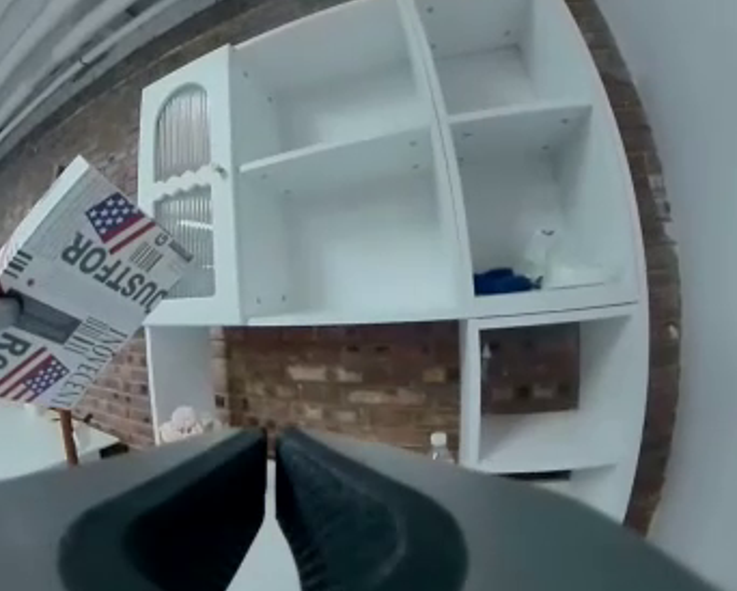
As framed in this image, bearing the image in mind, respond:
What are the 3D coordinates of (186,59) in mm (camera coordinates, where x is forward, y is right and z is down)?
(987, -694, -990)

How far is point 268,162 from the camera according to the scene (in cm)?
59.0

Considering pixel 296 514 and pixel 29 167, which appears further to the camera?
pixel 29 167

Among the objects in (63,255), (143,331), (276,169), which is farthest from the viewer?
(143,331)

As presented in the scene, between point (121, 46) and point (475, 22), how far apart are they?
1.634 meters

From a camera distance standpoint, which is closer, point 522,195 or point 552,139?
point 552,139

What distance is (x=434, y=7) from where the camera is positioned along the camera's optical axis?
567 mm

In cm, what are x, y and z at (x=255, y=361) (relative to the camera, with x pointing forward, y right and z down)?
(95.2, -34.0, 21.0)

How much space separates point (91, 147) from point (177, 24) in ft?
2.465

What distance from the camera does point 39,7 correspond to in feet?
2.407

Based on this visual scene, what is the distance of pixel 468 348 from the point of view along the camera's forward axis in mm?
564

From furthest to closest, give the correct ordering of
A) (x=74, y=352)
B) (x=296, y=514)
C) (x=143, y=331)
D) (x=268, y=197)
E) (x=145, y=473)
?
(x=143, y=331) > (x=268, y=197) > (x=74, y=352) > (x=296, y=514) > (x=145, y=473)

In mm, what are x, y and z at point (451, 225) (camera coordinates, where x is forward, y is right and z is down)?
(541, 138, -112)

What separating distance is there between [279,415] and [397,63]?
3.469ft

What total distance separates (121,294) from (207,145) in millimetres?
486

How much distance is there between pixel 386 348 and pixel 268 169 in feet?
1.784

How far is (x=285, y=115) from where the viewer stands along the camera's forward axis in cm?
82.9

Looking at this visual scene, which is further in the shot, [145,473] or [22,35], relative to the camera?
[22,35]

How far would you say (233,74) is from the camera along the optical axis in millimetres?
598

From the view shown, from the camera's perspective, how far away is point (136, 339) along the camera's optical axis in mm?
1053

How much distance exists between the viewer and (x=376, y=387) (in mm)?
891

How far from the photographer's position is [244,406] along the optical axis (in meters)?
0.965

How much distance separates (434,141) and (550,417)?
0.621 metres
